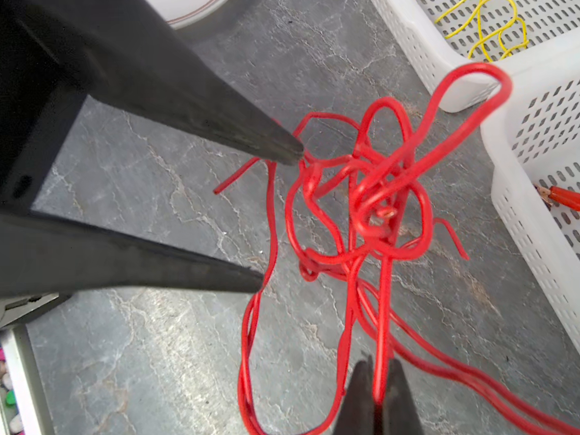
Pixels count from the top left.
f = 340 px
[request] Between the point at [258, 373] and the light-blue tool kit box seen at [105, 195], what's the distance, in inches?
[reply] I can't spot any light-blue tool kit box.
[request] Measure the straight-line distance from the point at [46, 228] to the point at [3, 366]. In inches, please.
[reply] about 11.1 in
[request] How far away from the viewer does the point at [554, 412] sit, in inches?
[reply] about 8.6 in
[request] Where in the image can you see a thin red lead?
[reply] [574, 200]
